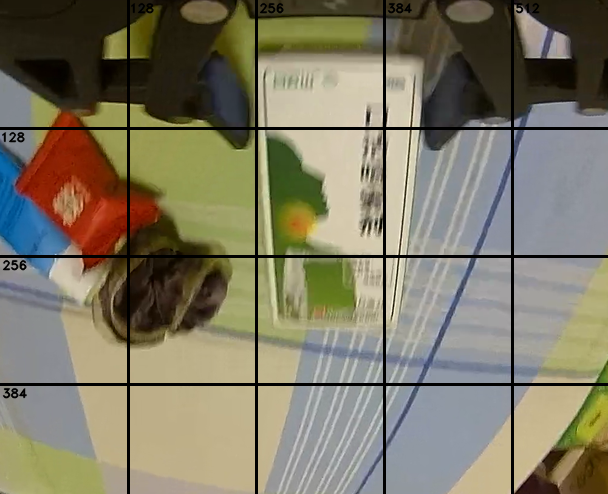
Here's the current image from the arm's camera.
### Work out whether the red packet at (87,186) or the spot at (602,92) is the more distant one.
My answer is the red packet at (87,186).

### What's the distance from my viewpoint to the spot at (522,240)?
Somewhere near 8.0 in.

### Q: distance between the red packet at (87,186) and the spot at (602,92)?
Looks like 7.3 in.

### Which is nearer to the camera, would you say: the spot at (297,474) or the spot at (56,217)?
The spot at (56,217) is nearer.

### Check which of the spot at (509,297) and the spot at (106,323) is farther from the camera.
The spot at (509,297), by depth.

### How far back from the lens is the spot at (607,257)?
Maybe 8.1 in.

